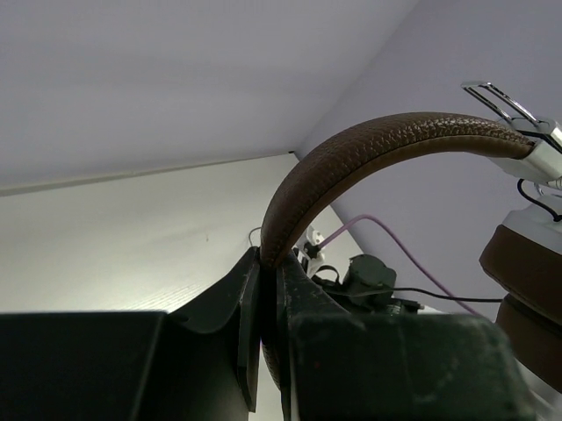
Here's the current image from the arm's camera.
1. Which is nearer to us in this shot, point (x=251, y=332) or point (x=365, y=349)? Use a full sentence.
Looking at point (x=251, y=332) and point (x=365, y=349), what sits nearer the lens is point (x=365, y=349).
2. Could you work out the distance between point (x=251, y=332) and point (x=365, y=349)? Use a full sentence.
The distance separating point (x=251, y=332) and point (x=365, y=349) is roughly 6.0 centimeters.
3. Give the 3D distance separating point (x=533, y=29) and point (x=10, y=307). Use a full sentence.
The estimated distance from point (x=10, y=307) to point (x=533, y=29) is 103.5 centimeters.
